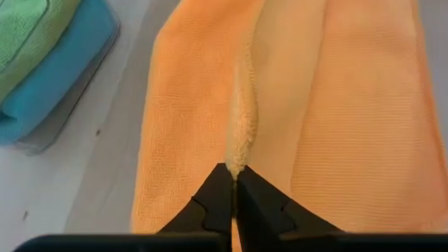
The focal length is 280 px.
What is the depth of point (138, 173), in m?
0.188
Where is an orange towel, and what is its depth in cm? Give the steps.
Position in the image: (289, 95)
Edge pixels: (145, 102), (432, 101)
Span in the image = sqrt((432 - 145)**2 + (102 - 101)**2) = 287 px
True span ~ 18.4 cm
Distance = focal length * true span / span in the image = 280 * 18.4 / 287 = 18.0 cm
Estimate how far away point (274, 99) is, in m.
0.171
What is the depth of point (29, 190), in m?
0.220
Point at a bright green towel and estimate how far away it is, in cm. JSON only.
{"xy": [2, 36], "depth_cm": 17.0}
